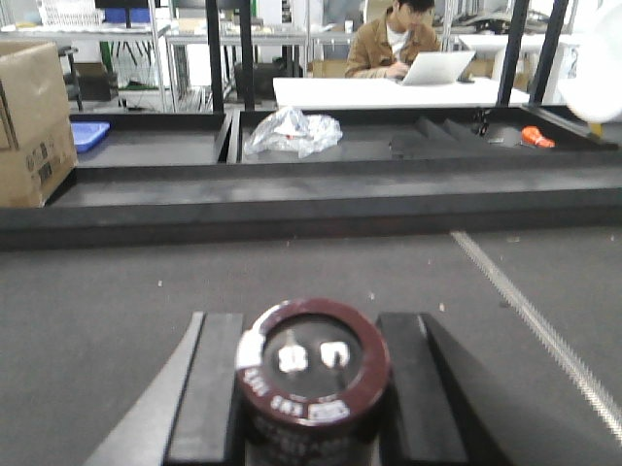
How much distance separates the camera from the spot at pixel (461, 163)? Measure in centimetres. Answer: Depth: 108.4 centimetres.
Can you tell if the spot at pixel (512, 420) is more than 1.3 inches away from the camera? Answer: Yep.
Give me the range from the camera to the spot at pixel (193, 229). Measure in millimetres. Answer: Approximately 793 millimetres.
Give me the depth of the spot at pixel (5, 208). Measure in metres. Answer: The camera is 0.741 metres from the spot at pixel (5, 208).
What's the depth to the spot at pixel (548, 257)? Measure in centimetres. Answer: Maybe 77.2 centimetres.
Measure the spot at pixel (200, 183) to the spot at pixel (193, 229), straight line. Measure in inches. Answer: About 10.0 inches apart.
